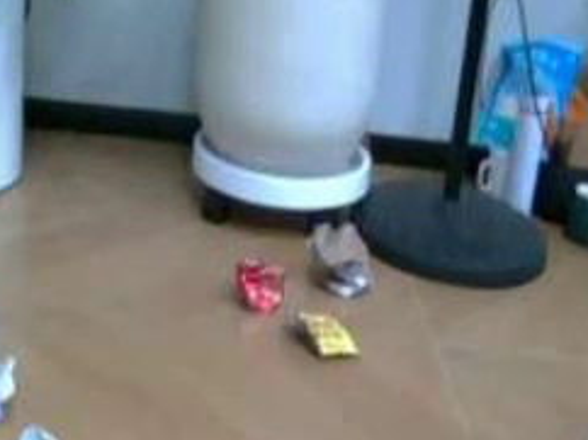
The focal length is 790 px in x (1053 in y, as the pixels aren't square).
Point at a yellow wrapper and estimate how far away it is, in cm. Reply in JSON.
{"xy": [324, 331], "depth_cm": 128.3}
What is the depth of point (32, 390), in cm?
112.4
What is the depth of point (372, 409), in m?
1.169
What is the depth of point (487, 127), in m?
1.964
